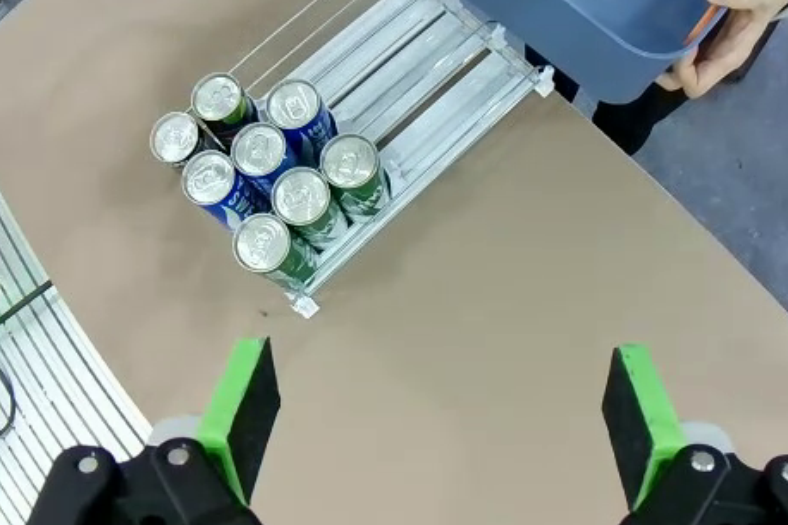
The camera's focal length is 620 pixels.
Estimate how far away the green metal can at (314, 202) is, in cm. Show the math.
Physical size ≈ 4.6 cm
Endpoints: (292, 228), (327, 188)
Apparent size = √((327 − 292)² + (228 − 188)²) = 53 px
Depth = focal length × physical size ÷ apparent size = 620 × 4.6 ÷ 53 = 53.8 cm
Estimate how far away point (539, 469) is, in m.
0.58
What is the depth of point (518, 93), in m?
0.70
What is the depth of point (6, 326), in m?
0.76
